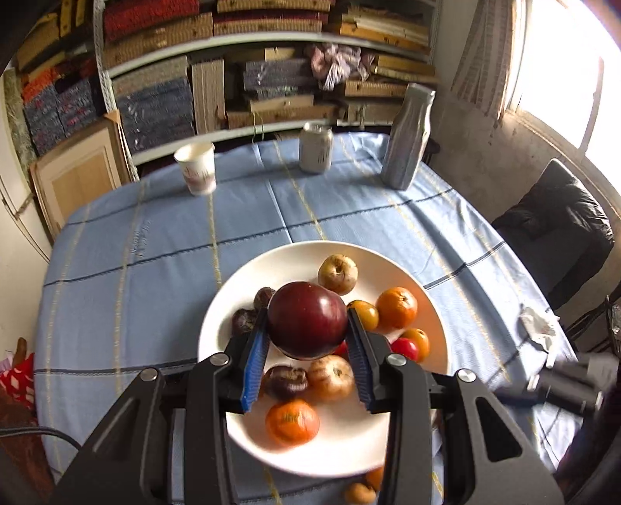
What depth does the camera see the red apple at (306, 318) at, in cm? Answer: 9.7 cm
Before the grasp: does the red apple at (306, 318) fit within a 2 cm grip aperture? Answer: No
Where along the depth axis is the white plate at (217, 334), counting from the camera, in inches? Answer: 8.6 in
